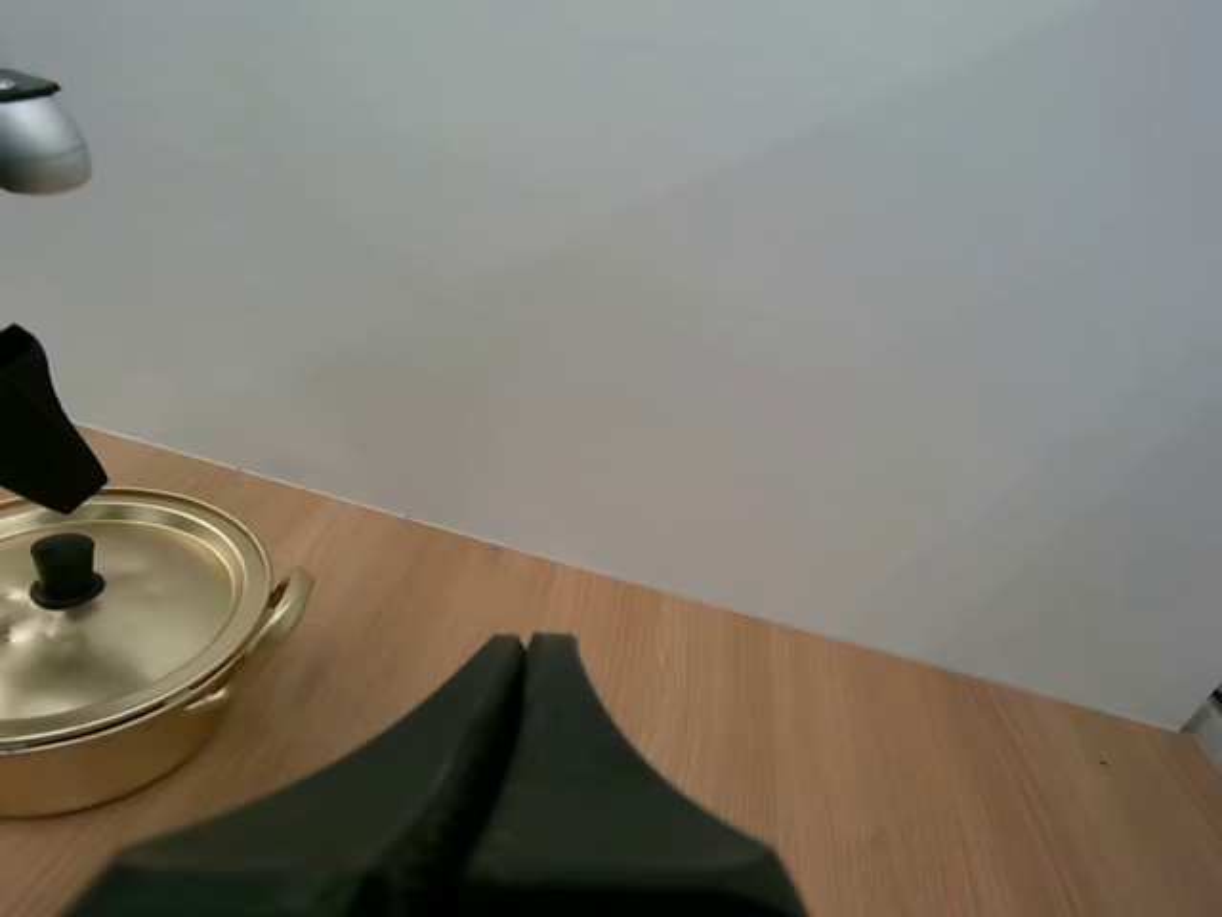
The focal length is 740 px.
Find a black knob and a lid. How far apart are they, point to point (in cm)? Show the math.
Black knob: at (65, 583), depth ≈ 32.9 cm
Lid: at (107, 639), depth ≈ 32.3 cm
Difference across the image ≈ 3.3 cm
Depth difference = 32.9 - 32.3 = 0.6 cm
Straight-line distance = √(difference across the image² + depth difference²) = √(3.3² + 0.6²) = 3.4 cm
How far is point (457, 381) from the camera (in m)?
0.502
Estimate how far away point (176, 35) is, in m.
0.421
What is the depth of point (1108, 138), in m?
0.379
